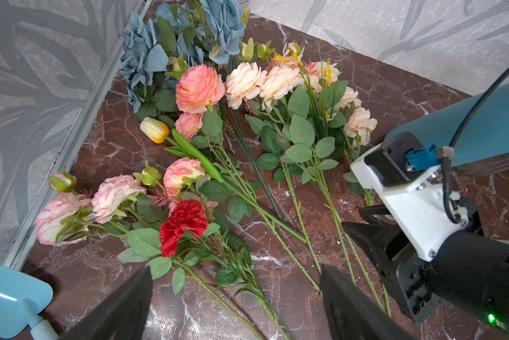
> Work out how far the red flower at (187, 216) is from the camera's viewpoint. I need it in centimetres. A rough figure will do.
24
> Tell me how much farther the gripper must advance to line up with the yellow tulip at (153, 128). I need it in centimetres. A rough figure will do.
23
> Distance and direction, both horizontal and vertical, from the gripper's aim to the yellow tulip at (153, 128)? I need it in centimetres. A rough figure will do. Positive means right and up.
(-13, 1)
